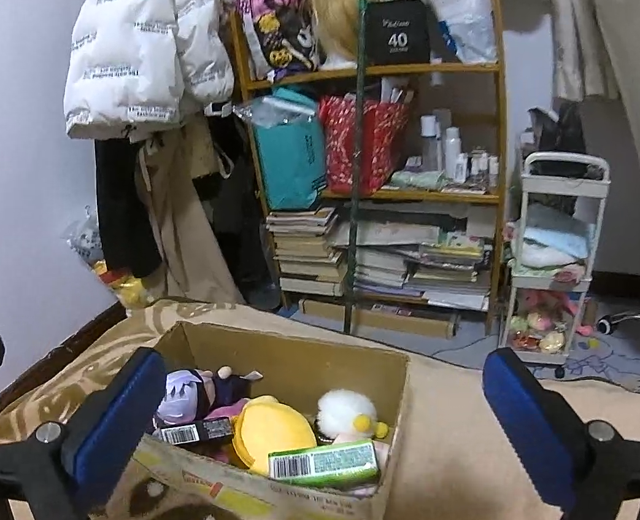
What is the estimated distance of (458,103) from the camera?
100.7cm

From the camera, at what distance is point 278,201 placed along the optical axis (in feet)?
3.418

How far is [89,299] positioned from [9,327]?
1.104 ft

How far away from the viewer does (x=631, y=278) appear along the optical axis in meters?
0.979

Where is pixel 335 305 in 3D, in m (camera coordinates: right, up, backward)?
(0.049, -0.141, -1.171)

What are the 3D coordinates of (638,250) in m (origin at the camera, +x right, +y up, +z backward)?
(1.070, 0.015, -0.941)

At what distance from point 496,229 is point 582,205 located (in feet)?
0.887

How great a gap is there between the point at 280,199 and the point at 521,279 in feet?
2.155

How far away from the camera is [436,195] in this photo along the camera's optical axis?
901 millimetres

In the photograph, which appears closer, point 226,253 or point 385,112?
point 385,112

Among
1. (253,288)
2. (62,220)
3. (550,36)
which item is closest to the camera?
(550,36)

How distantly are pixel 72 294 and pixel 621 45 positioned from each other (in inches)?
68.41

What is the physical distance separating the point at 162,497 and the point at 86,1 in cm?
103.0

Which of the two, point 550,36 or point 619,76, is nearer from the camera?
point 619,76

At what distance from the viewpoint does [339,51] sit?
0.871 meters

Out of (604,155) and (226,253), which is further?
(226,253)

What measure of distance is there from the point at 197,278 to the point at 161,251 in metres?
0.151

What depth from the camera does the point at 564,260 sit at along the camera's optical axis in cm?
70.8

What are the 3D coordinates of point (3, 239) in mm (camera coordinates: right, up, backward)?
(-979, 50, -869)

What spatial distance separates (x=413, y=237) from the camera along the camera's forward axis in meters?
1.014

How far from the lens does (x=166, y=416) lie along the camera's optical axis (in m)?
0.302

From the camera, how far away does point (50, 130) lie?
944 mm

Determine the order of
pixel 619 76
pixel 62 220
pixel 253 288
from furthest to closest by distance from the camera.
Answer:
1. pixel 253 288
2. pixel 62 220
3. pixel 619 76
